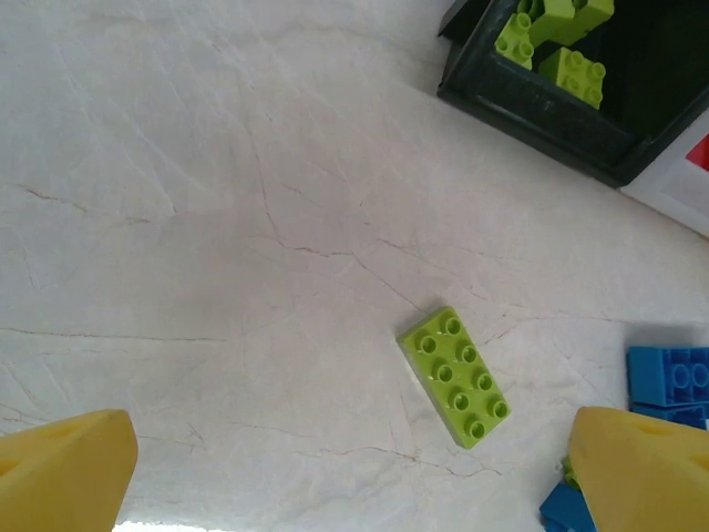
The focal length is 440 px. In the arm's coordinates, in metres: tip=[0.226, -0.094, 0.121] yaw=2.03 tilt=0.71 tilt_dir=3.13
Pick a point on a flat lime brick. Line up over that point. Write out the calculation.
Flat lime brick: at (454, 377)
Where the gripper would land: (262, 384)
Error right in the image ≈ 0.090 m
Error up in the image ≈ 0.000 m
Image right, in the arm's axes = (cos(yaw), sin(yaw)) = (cos(2.03), sin(2.03)) = (-0.443, 0.896)
Image up, in the arm's axes = (-sin(yaw), cos(yaw)) = (-0.896, -0.443)
Move = error right · image right + error up · image up = 0.090 · (-0.443, 0.896) + 0.000 · (-0.896, -0.443) = (-0.040, 0.081) m
Target = tip + move = (0.226, -0.094) + (-0.040, 0.081) = (0.186, -0.013) m
Distance to move = √((-0.040)² + 0.081²) = 0.090 m
Lined up to begin with (within 0.02 m)? 0.090 ≥ 0.02, so no
